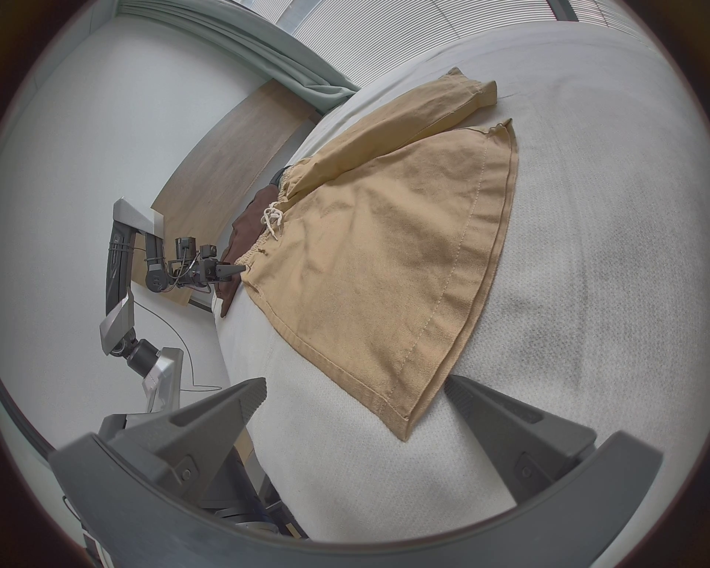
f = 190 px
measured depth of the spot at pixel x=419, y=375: 3.7 inches
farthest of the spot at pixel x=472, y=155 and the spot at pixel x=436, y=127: the spot at pixel x=436, y=127
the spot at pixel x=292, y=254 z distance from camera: 10.8 inches
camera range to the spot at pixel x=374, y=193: 7.4 inches
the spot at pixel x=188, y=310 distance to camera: 33.6 inches
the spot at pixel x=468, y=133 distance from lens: 5.1 inches
